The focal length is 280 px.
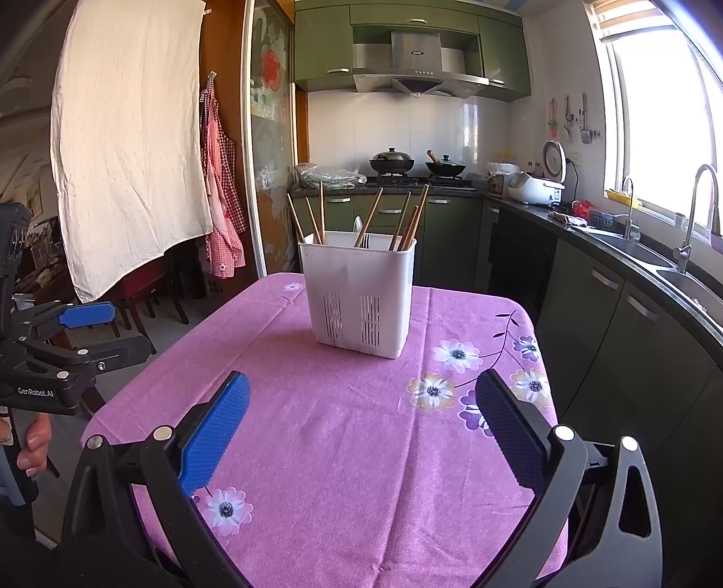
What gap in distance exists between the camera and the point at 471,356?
0.375m

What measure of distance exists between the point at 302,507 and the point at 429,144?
2.364m

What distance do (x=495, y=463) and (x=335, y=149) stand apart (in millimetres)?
2297

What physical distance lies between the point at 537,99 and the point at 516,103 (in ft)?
0.972

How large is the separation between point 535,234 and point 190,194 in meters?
1.596

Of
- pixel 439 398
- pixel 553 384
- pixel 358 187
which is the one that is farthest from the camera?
pixel 358 187

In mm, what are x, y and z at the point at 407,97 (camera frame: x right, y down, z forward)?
(389, -1623, 1796)

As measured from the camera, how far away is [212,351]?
0.400m

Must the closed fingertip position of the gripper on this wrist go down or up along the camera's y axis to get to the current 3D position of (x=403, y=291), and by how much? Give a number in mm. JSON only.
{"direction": "up", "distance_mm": 44}

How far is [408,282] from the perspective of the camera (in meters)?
0.337

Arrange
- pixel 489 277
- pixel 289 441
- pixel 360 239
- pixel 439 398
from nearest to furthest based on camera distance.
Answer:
pixel 289 441 < pixel 439 398 < pixel 360 239 < pixel 489 277

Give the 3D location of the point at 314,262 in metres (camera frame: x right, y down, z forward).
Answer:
(-0.057, -0.045, 0.348)

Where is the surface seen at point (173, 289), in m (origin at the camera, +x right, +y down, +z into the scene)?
(-1.339, -0.063, 1.693)

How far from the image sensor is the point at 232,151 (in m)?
1.117

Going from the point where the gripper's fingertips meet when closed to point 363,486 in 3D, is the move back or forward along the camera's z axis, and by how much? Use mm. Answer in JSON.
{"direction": "forward", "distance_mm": 88}

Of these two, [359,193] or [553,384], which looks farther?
[359,193]

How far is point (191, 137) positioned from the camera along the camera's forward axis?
0.991 metres

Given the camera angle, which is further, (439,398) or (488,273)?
(488,273)

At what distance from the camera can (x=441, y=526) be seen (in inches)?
6.80

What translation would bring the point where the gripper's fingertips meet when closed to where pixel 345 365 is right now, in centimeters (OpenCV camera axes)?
(-1.9, 5.5, 24.5)

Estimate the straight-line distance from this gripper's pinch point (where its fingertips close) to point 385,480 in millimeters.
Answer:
166

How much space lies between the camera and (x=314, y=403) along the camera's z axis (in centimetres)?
31.5

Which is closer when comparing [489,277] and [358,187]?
[489,277]

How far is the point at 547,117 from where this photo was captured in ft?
4.305

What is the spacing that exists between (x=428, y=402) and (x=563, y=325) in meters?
0.876

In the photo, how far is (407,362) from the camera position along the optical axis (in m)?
0.376

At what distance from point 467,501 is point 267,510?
0.182m
